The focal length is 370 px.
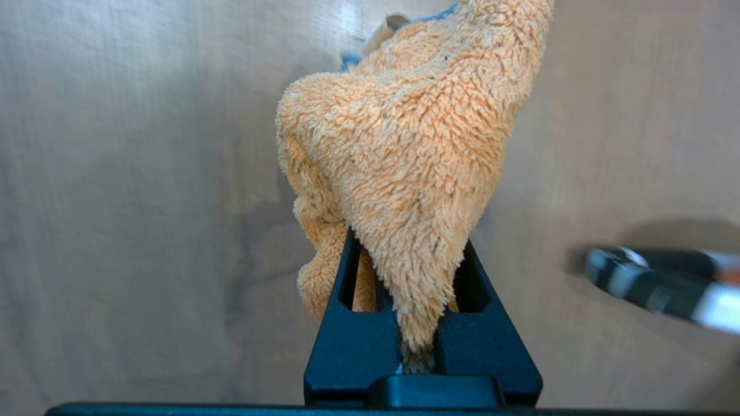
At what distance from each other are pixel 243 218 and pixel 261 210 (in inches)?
0.60

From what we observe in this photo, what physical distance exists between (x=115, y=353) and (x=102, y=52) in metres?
0.232

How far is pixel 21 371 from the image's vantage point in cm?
29.6

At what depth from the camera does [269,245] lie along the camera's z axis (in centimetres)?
29.6

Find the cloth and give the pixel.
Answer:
[404, 150]

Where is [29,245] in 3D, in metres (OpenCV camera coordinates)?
(-0.249, 0.025, 0.270)

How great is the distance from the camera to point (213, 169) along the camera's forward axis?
272mm

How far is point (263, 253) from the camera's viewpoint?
0.975 ft

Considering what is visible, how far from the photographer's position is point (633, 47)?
293 mm

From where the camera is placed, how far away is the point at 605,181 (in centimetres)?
32.5

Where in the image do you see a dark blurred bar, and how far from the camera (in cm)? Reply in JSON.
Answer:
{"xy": [665, 283], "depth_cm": 28.0}

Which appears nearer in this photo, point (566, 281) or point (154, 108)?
point (154, 108)

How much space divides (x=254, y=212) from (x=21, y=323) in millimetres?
199

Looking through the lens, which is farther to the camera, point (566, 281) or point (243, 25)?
point (566, 281)

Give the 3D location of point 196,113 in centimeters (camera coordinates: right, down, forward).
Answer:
(-12.1, -6.8, 25.9)

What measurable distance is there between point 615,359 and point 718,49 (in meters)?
0.308

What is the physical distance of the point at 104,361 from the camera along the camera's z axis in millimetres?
306

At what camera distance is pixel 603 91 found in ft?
0.983
